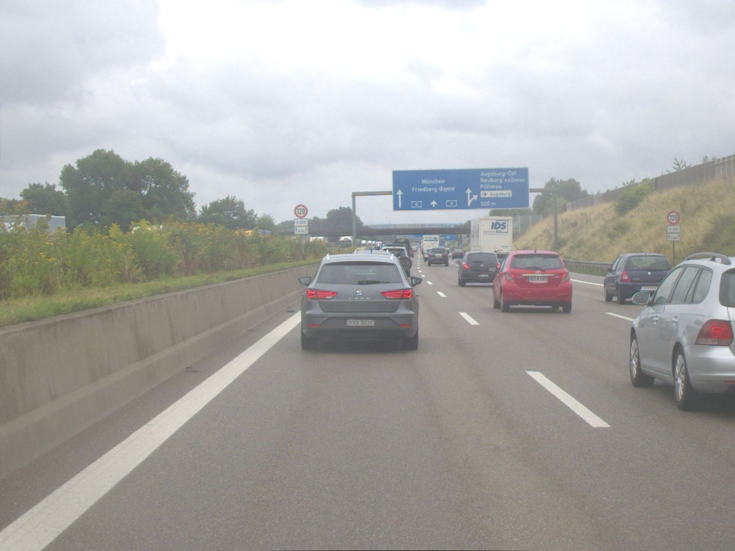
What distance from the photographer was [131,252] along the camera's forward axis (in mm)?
26411

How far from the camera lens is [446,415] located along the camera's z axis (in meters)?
14.4

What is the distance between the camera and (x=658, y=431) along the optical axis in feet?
43.6

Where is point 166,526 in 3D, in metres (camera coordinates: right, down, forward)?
(-1.10, 1.36, 8.61)

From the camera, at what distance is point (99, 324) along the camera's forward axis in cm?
1390

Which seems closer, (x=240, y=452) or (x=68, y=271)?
(x=240, y=452)

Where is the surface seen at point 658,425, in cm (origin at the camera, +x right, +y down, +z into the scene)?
(252, 129, 1360)

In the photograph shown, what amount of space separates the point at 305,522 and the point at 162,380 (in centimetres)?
805

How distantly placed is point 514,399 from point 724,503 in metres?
6.30

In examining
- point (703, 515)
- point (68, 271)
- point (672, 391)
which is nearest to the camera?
point (703, 515)

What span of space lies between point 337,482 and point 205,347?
10.3 metres

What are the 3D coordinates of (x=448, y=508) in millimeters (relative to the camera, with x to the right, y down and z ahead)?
(474, 1355, 9233)

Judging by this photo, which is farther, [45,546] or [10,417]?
[10,417]

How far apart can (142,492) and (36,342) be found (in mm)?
2224

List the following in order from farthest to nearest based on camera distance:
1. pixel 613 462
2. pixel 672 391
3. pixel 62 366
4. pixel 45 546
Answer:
pixel 672 391
pixel 62 366
pixel 613 462
pixel 45 546

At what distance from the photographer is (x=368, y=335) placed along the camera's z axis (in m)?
21.2

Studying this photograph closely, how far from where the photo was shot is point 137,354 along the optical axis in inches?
611

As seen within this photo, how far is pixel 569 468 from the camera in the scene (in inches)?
432

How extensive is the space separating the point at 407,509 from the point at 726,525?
1829 millimetres

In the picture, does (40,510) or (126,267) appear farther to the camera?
(126,267)

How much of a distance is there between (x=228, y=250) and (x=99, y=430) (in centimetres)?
2645

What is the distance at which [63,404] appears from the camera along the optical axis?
12.0 m

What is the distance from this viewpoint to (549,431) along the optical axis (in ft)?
42.9
